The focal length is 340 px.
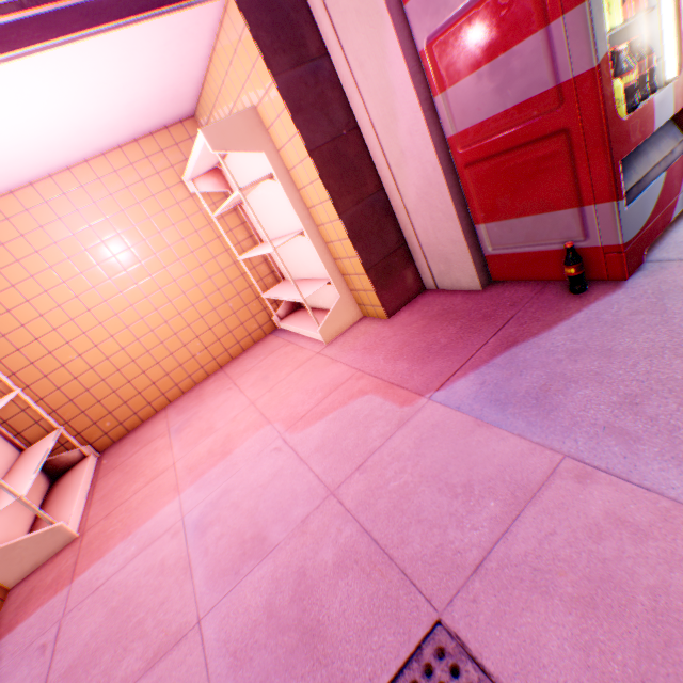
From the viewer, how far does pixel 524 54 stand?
170 centimetres

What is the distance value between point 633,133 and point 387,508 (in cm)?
223

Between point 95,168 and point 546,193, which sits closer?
point 546,193

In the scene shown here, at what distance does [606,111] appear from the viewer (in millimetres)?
1611

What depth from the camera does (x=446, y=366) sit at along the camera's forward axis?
7.03ft

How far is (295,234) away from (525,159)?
1.87 metres

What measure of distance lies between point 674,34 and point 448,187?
1355 millimetres

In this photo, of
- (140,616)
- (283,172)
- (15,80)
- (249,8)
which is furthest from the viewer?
(283,172)

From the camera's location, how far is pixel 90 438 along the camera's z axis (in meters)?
3.71

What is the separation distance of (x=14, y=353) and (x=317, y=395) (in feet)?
10.1

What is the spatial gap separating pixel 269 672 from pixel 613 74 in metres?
3.15

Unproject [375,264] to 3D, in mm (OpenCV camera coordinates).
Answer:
(293, -673, 2973)

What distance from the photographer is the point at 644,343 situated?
159 centimetres

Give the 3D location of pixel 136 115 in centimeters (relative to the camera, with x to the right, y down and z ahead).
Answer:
(-184, -202, 306)

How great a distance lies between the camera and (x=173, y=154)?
12.1 feet

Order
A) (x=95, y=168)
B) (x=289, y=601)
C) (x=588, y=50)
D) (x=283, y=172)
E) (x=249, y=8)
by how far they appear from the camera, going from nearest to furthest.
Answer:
(x=289, y=601) < (x=588, y=50) < (x=249, y=8) < (x=283, y=172) < (x=95, y=168)

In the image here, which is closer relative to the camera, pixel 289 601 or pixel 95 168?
pixel 289 601

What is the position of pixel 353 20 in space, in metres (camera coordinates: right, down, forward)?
(0.08, -2.06, 2.20)

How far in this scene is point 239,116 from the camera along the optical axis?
2.65 meters

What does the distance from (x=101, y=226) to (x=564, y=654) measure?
4458mm

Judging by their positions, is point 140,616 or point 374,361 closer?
point 140,616

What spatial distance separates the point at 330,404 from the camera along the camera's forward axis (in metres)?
2.40

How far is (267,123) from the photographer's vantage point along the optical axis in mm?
2715
